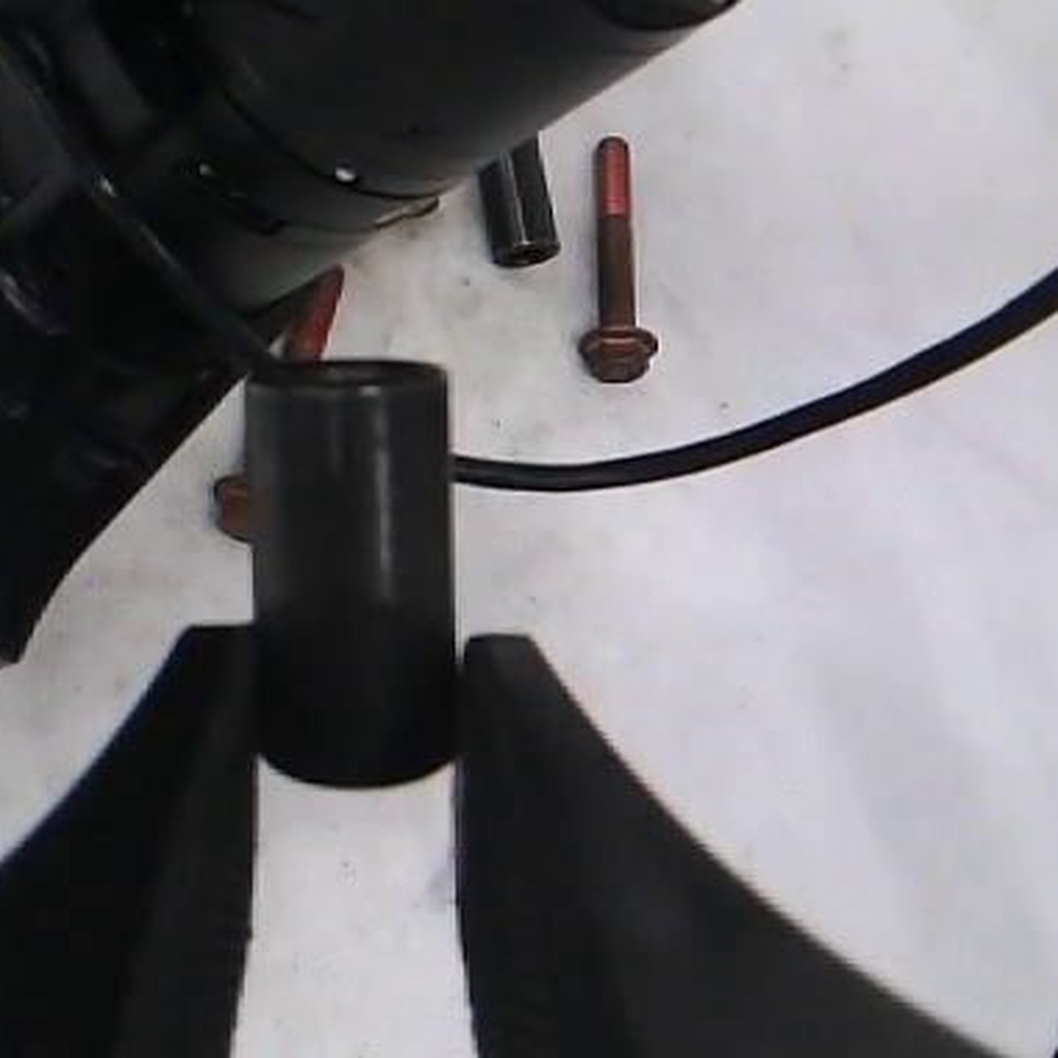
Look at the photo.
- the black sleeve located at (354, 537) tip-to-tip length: 1.4 inches.
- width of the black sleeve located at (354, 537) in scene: 0.7 inches.
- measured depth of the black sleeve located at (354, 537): 4.5 inches.
